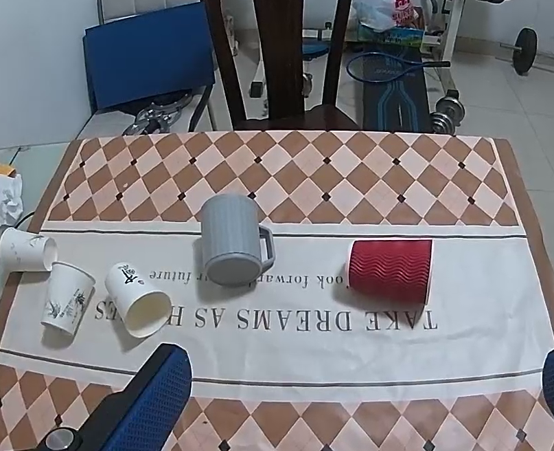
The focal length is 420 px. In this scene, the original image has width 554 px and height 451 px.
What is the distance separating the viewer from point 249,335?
52.2cm

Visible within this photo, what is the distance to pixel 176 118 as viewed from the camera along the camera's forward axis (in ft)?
4.188

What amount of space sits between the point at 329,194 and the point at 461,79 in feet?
5.947

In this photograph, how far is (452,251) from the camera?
0.568 metres

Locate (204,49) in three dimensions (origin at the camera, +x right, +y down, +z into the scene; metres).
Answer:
(-0.257, -0.566, 1.292)

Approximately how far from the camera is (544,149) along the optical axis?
1665mm

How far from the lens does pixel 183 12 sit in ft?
4.006

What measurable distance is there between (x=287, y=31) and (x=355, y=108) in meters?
0.712

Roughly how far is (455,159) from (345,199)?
0.714 ft

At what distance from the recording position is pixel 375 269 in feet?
1.628

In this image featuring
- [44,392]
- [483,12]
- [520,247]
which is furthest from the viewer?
[483,12]

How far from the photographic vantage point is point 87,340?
533mm

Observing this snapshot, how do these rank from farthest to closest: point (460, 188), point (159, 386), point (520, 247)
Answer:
point (460, 188) → point (520, 247) → point (159, 386)

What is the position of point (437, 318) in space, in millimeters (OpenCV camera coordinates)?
(204, 121, 508)

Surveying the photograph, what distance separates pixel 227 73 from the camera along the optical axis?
45.32 inches

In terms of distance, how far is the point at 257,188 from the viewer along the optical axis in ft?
2.209

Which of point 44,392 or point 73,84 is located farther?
point 73,84

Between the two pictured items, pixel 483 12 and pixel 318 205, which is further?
pixel 483 12

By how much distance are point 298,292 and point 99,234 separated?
339 mm

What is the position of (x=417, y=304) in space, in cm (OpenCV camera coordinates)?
(18.1, 10.4, 52.4)

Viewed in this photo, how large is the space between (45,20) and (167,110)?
0.509 meters

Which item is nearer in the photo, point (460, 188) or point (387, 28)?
point (460, 188)

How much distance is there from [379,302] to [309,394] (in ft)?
0.494
